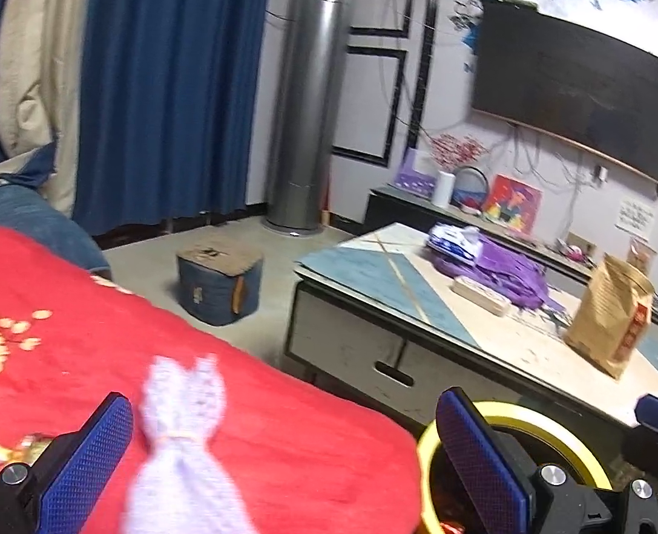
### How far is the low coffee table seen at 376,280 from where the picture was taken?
0.918 meters

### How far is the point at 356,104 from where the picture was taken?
2.352 meters

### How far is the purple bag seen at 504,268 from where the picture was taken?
1.034 meters

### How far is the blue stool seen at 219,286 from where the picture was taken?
1.274 meters

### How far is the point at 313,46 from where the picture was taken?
2.031 meters

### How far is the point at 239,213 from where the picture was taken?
2.474 meters

